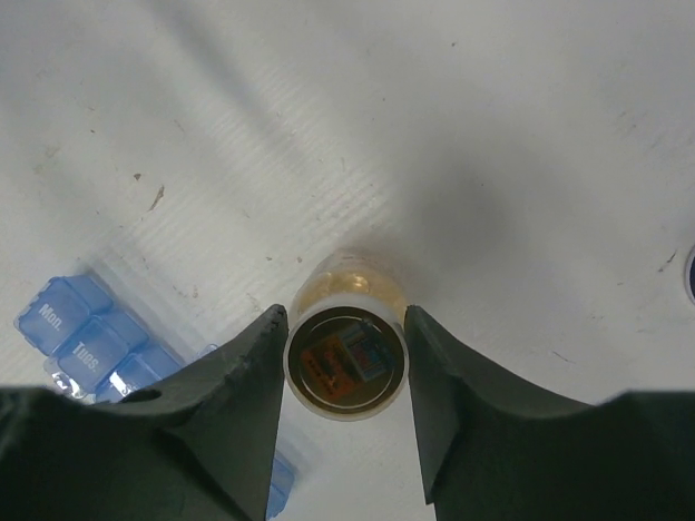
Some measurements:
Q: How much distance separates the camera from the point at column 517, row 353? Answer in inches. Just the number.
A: 8.8
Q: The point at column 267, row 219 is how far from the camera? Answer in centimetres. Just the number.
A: 23.2
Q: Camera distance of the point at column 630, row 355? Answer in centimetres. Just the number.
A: 21.5
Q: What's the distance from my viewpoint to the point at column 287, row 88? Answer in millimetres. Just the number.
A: 223
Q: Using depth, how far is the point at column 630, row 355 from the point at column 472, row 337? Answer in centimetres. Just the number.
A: 7.9
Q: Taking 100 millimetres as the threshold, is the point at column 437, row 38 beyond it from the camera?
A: yep
